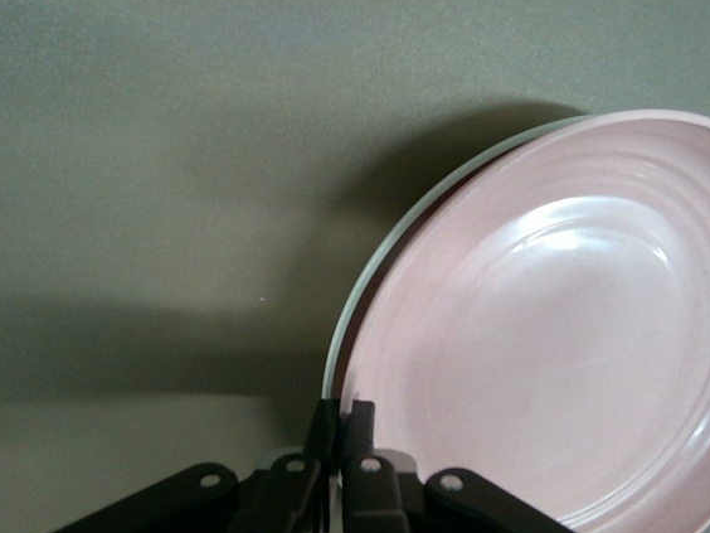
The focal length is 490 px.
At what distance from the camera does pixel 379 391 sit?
0.564 feet

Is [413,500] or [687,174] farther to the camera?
[687,174]

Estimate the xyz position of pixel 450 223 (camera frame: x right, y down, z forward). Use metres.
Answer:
(0.031, -0.014, 0.157)

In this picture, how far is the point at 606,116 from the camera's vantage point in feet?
0.482

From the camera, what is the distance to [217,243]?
6.37 inches

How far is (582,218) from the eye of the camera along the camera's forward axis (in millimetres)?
173

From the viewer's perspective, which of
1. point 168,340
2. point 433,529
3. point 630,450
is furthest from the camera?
point 630,450

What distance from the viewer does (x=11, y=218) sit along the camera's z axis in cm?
14.7

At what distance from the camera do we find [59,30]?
13.3 centimetres

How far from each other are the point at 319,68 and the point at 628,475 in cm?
21.4

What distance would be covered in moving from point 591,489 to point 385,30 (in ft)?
0.674

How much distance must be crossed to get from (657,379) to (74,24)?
0.248m

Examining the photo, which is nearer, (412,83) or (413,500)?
(413,500)

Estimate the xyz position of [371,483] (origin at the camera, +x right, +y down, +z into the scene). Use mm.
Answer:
(4, 49, 111)

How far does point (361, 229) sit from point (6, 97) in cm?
10.8

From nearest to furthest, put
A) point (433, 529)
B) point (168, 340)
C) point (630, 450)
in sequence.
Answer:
point (433, 529) → point (168, 340) → point (630, 450)

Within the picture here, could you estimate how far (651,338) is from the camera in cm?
19.9

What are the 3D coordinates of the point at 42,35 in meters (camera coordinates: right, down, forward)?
(-0.084, -0.062, 0.133)

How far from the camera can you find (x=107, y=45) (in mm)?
136

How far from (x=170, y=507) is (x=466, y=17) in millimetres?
156

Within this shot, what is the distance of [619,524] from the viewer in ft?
0.689

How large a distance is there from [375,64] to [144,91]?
6.9 cm
